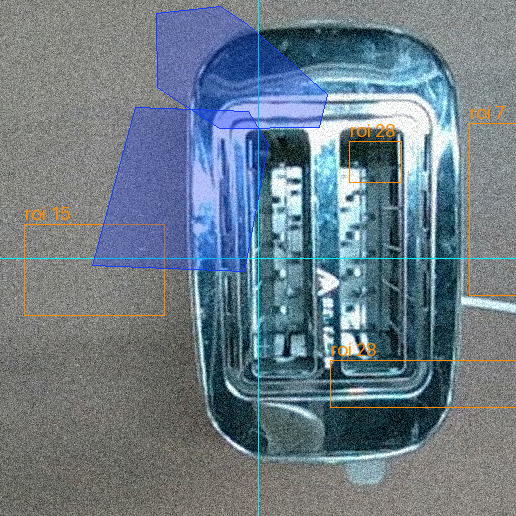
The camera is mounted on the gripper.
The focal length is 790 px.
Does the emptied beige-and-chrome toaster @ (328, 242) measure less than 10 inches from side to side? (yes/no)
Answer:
yes
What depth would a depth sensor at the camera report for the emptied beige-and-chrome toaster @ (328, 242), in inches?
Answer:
approximately 17.8 inches
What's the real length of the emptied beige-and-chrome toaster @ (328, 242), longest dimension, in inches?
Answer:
approximately 9.7 inches
